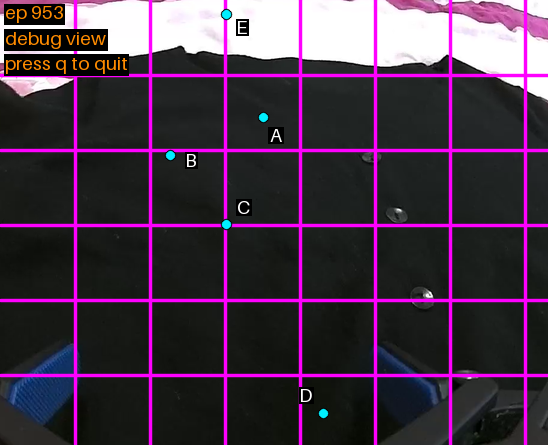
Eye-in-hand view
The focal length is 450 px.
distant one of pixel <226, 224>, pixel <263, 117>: pixel <263, 117>
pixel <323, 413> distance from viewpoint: 16.1 centimetres
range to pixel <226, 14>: 43.5 centimetres
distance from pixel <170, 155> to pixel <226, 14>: 25.6 centimetres
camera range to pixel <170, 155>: 25.3 centimetres
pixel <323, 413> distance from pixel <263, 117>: 20.3 centimetres
